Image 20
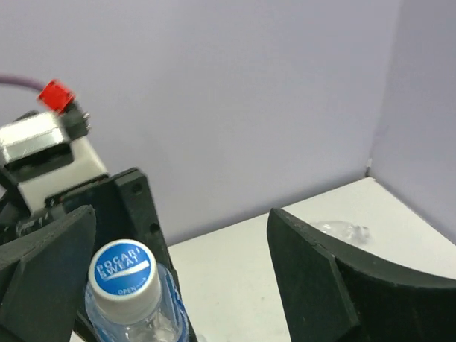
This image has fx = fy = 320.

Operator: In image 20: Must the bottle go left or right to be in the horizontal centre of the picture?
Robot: right
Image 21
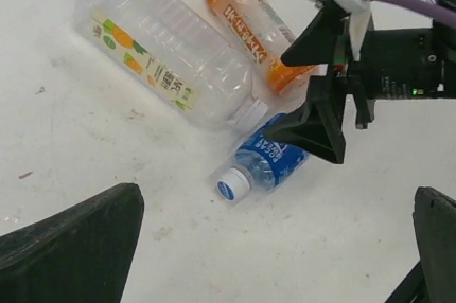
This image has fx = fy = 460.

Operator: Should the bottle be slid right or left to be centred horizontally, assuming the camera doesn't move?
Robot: right
